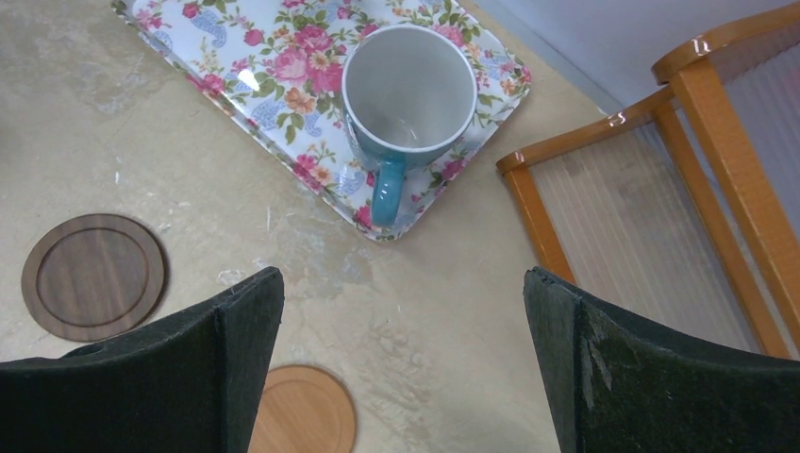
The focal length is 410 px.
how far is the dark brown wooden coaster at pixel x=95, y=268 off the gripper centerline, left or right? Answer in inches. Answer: Left by 8.6 inches
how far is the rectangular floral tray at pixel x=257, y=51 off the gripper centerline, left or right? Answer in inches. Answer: Left by 4.8 inches
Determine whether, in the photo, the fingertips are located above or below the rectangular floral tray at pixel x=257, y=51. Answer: Below
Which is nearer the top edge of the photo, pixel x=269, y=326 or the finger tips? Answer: The finger tips
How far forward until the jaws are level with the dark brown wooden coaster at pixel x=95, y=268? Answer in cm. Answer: About 7.7 centimeters
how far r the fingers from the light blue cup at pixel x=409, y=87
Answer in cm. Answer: About 18.4 centimeters
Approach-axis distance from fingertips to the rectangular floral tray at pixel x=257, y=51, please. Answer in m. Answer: About 0.243 meters
